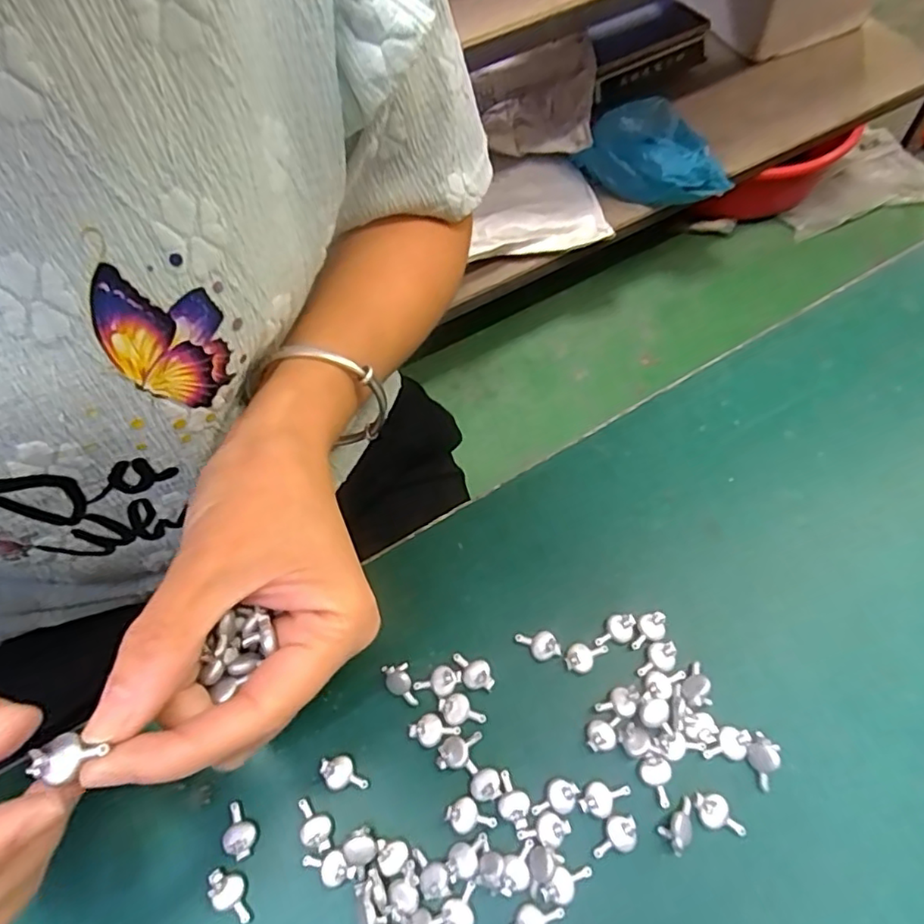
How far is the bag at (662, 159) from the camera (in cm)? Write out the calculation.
Edge pixels: (606, 112), (693, 204)
True size ≈ 22.8 cm
Apparent size = √((693 − 606)² + (204 − 112)²) = 127 px
Focal length ≈ 610 px
Distance from the camera = focal length × true size / apparent size = 610 × 22.8 / 127 = 109.5 cm
